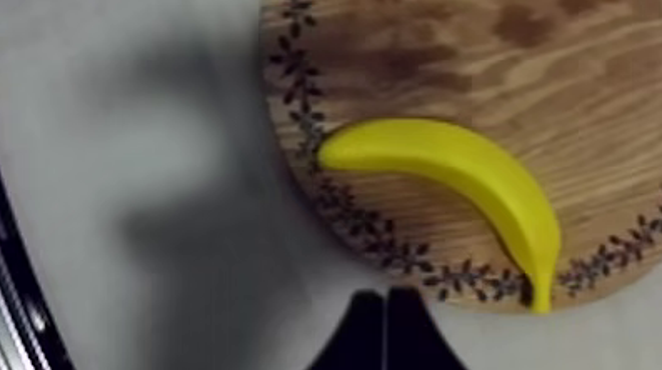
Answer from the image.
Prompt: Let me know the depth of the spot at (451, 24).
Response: ~35.8 centimeters.

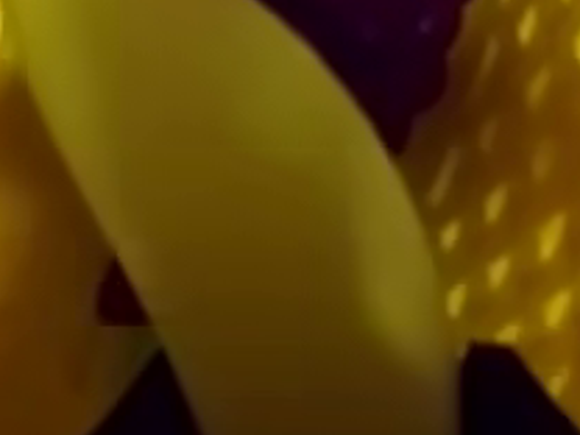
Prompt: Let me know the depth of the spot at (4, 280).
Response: ~26.5 centimeters.

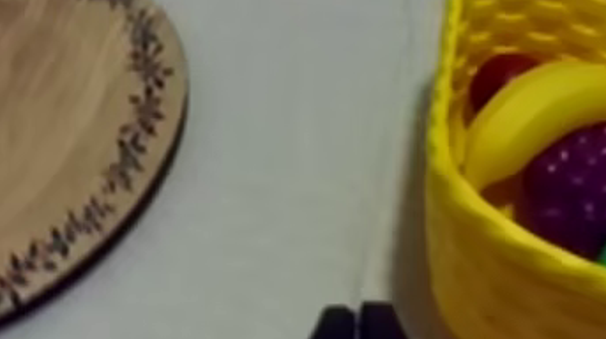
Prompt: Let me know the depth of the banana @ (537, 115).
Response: ~31.9 centimeters.

